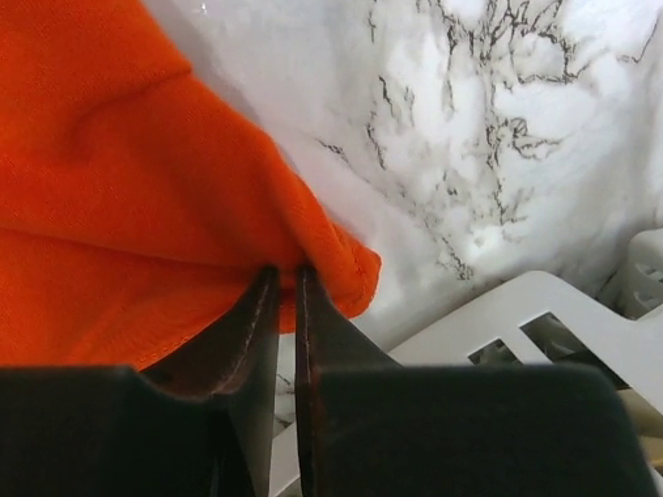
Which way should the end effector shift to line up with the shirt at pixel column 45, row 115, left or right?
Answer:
Left, no doubt.
